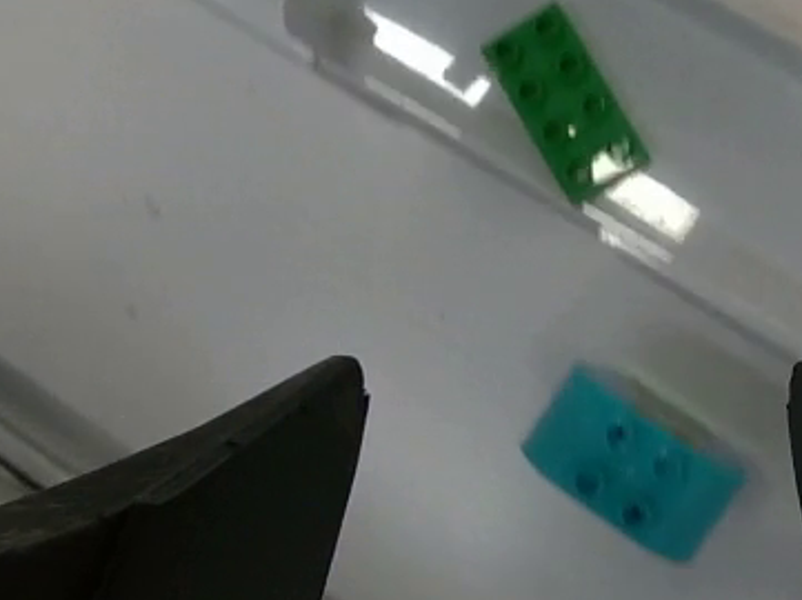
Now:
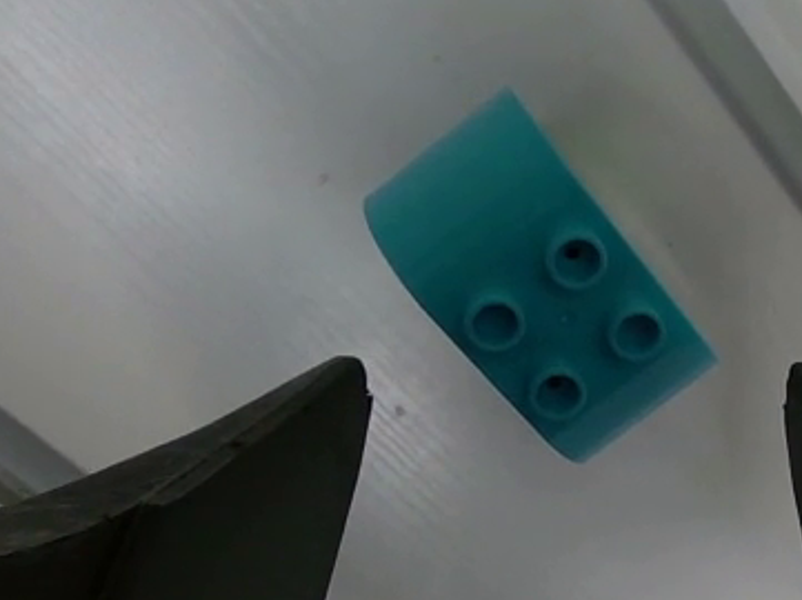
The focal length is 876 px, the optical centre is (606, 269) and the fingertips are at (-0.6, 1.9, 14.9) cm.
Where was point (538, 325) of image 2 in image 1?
[612, 479]
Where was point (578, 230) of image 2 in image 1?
[615, 419]
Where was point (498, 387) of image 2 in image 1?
[606, 521]
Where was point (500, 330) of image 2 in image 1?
[592, 486]
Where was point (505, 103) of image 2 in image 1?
[577, 367]
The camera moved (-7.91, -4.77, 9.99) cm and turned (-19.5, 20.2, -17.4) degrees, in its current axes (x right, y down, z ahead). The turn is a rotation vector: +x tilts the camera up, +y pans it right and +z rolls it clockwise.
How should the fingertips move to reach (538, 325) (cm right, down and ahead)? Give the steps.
In image 1: (612, 479)
Lens distortion: small
Without the rotation = (612, 479) rotated by (19.5, -20.2, 17.4) degrees = (274, 124)
Disparity in x = 274 - 538 = -264 px
Pixels from centre = 274 - 606 = -332 px
Depth = (focal length * move right - pixels from centre * move ahead) / disparity = (876 * (-7.91) - (-332) * 9.99) / (-264) = (-6929.16 - (-3316.68)) / (-264) = -3612.48 / (-264) = 13.7 cm
Right of the camera = (x - centre x) * depth / focal length = (538 - 606) * 13.7 / 876 = -1.1 cm
Down from the camera = (y - centre y) * depth / focal length = (325 - 269) * 13.7 / 876 = 0.9 cm
Offset = (right, down, depth) - fingertips = (-1.1, 0.9, 13.7) - (-0.6, 1.9, 14.9) = (-0.5, -1.0, -1.2) cm
Between the fingers? maybe
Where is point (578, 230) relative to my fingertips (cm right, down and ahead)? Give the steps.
In image 1: (615, 419)
Lens distortion: small
Without the rotation = (615, 419) rotated by (19.5, -20.2, 17.4) degrees = (293, 65)
Disparity in x = 293 - 578 = -285 px
Pixels from centre = 293 - 606 = -313 px
Depth = (focal length * move right - pixels from centre * move ahead) / disparity = (876 * (-7.91) - (-313) * 9.99) / (-285) = (-6929.16 - (-3126.87)) / (-285) = -3802.29 / (-285) = 13.3 cm
Right of the camera = (x - centre x) * depth / focal length = (578 - 606) * 13.3 / 876 = -0.4 cm
Down from the camera = (y - centre y) * depth / focal length = (230 - 269) * 13.3 / 876 = -0.6 cm
Offset = (right, down, depth) - fingertips = (-0.4, -0.6, 13.3) - (-0.6, 1.9, 14.9) = (0.2, -2.5, -1.6) cm
Between the fingers? no
